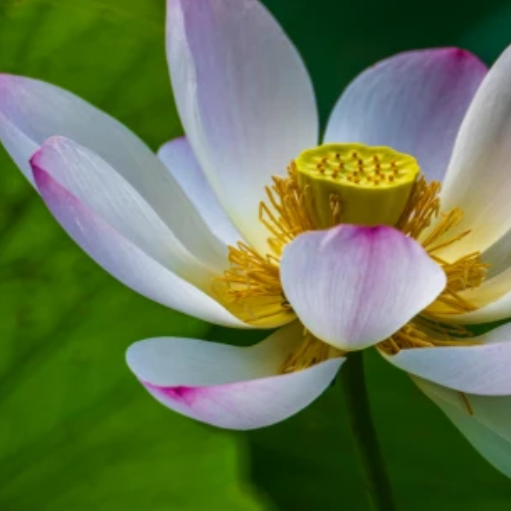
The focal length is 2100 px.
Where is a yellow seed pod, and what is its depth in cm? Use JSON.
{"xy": [357, 184], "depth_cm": 53.4}
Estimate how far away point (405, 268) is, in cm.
46.7
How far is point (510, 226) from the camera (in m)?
0.540
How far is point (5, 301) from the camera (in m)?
0.621
